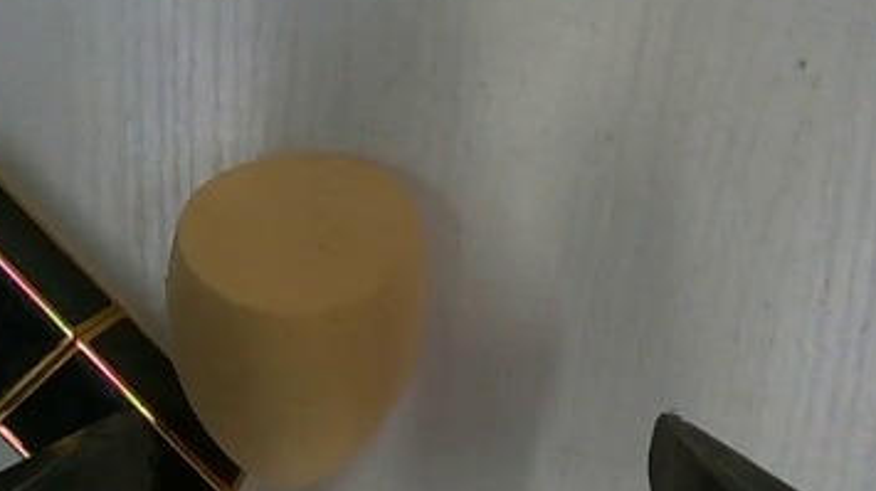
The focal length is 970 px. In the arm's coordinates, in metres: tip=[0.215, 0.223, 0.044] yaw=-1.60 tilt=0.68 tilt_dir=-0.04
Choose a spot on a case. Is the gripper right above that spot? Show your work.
Case: at (30, 356)
Going straight down, the gripper lands at: (398, 421)
Error right in the image: about -0.059 m
Error up in the image: about 0.010 m
Image right, in the arm's axes = (cos(yaw), sin(yaw)) = (cos(-1.60), sin(-1.60)) = (-0.029, -1.000)
Image up, in the arm's axes = (-sin(yaw), cos(yaw)) = (1.000, -0.029)
Move = error right * image right + error up * image up = -0.059 * (-0.029, -1.000) + 0.010 * (1.000, -0.029) = (0.012, 0.059) m
Target = tip + move = (0.215, 0.223) + (0.012, 0.059) = (0.227, 0.282) m
Length of the move = sqrt(0.012^2 + 0.059^2) = 0.060 m
Lined up (within 0.02 m)? 0.060 >= 0.02, so no
